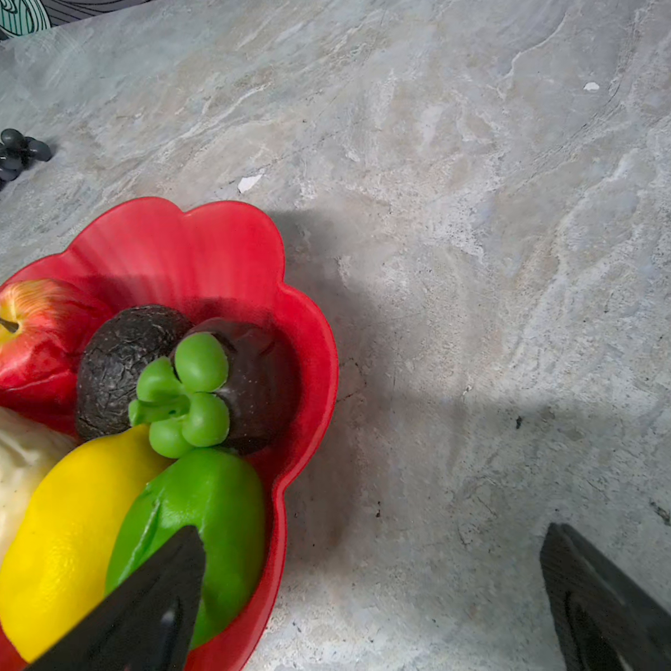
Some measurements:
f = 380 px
**Question:** If you cut the picture in two and binned the half without the part of the red scalloped fruit bowl at <201, 261>, which half, left or right, did you bin?
**Answer:** right

**Question:** Looking at a transparency of this image from the side where it reads correctly, is the red scalloped fruit bowl at <201, 261> to the left or right?
**Answer:** left

